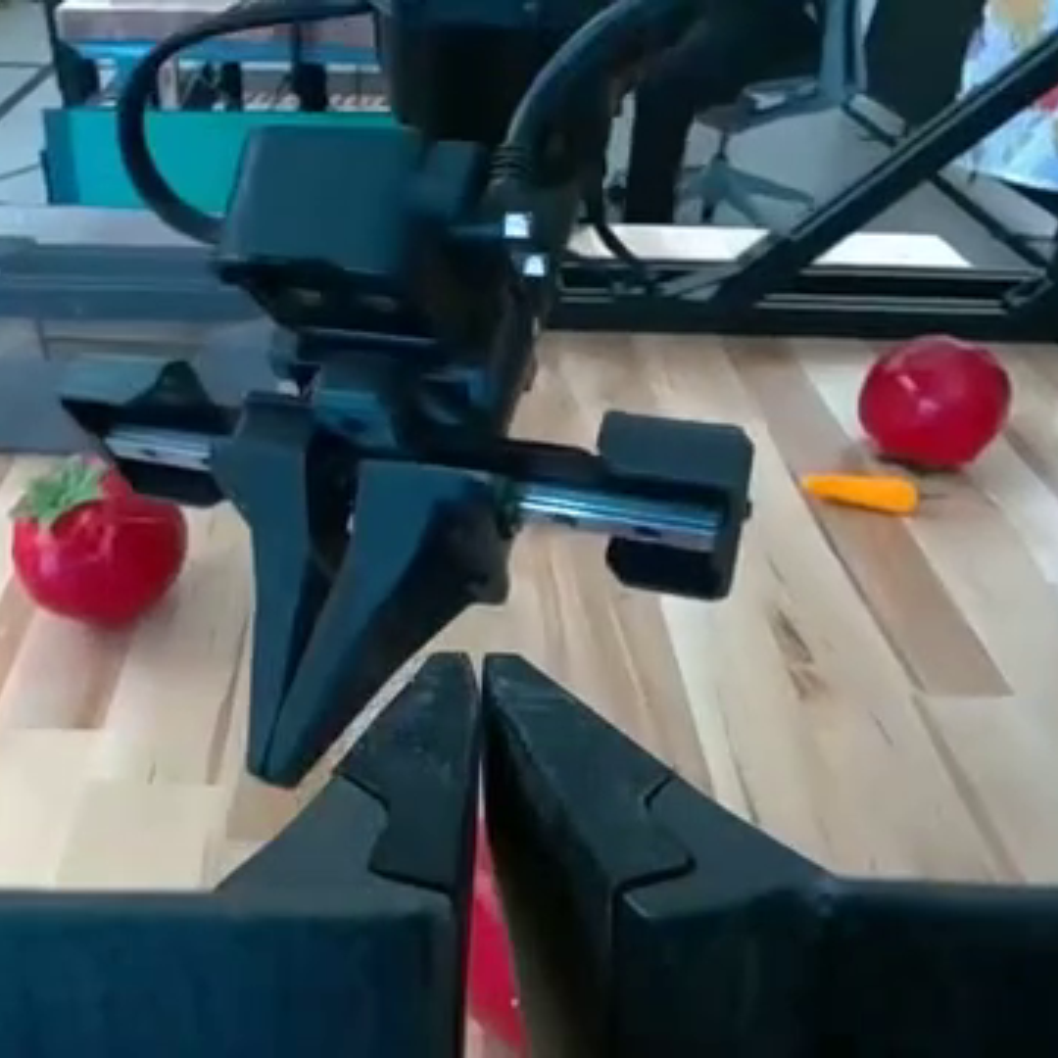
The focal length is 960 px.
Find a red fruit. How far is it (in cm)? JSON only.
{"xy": [101, 539], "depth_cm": 35.9}
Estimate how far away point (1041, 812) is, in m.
0.331
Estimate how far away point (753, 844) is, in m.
0.063
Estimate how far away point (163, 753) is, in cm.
34.4
